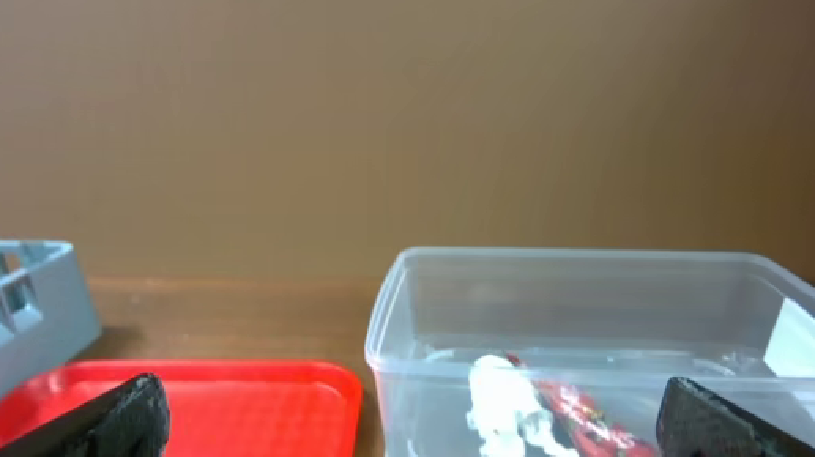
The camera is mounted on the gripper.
[request] how far to the red tray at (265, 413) from gripper tips in each direction
Report lengths in cm.
[reply] 12.1 cm left, 24.7 cm down, 23.5 cm forward
